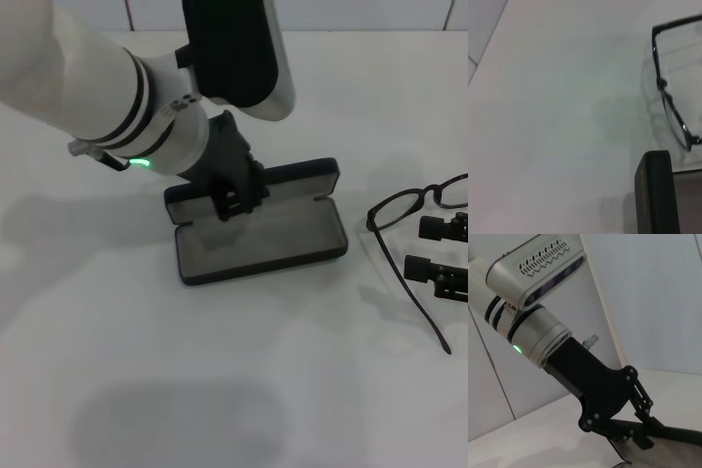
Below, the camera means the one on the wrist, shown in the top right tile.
Order the surface at [566, 20] and the surface at [598, 144] by distance to the camera: which is closest?
The surface at [598, 144]
Which is closest to the camera between the surface at [700, 8] and the surface at [699, 152]?
The surface at [699, 152]
What is the distance between the camera and the surface at [617, 225]?
About 0.271m
What's the camera's distance to the surface at [533, 219]?
About 0.299m
Report the depth value at the surface at [513, 36].
About 0.443m
